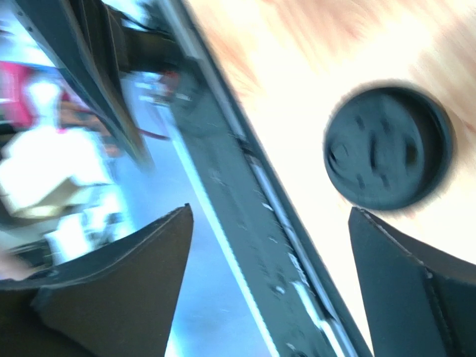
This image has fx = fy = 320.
would the lid be more than 0.04 metres across -> yes
